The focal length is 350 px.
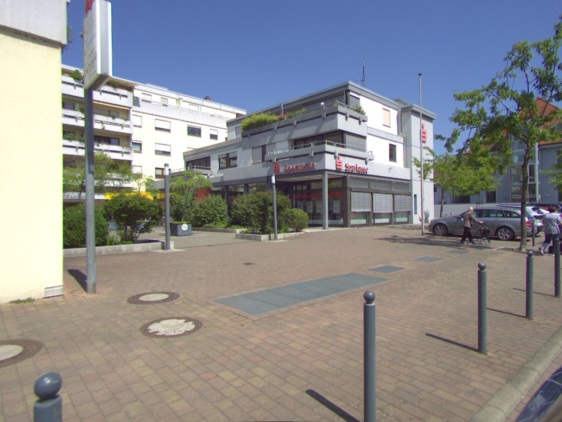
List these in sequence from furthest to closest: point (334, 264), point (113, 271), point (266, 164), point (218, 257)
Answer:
1. point (266, 164)
2. point (218, 257)
3. point (334, 264)
4. point (113, 271)

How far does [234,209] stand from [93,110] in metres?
18.0

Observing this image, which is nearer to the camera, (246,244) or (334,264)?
(334,264)

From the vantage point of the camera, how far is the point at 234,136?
33.5 m

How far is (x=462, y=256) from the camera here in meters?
10.6

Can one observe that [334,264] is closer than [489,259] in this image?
Yes

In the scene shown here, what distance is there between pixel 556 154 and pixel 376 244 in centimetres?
3048

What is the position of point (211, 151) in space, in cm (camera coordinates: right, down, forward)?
(-646, -536, 3253)

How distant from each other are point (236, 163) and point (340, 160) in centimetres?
1138

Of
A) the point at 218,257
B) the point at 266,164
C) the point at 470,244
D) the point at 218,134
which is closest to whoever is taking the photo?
the point at 218,257

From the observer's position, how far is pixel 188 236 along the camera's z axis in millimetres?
19940

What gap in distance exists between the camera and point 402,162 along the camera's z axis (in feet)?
93.5

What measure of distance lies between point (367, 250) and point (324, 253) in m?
1.62

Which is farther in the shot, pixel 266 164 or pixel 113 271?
pixel 266 164

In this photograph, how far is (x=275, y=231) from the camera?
16.2 meters

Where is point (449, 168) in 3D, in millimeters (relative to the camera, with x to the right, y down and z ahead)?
(9425, -2301, 19628)

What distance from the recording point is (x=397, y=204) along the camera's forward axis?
26.6 m

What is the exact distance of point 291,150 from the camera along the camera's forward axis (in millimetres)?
22570

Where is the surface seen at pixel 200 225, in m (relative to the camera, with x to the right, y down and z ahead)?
(-6.21, 1.08, 26.73)

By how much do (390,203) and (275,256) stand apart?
58.8ft

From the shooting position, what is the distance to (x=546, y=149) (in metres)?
33.6

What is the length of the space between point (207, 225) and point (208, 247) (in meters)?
12.1

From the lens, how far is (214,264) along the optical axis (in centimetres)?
873
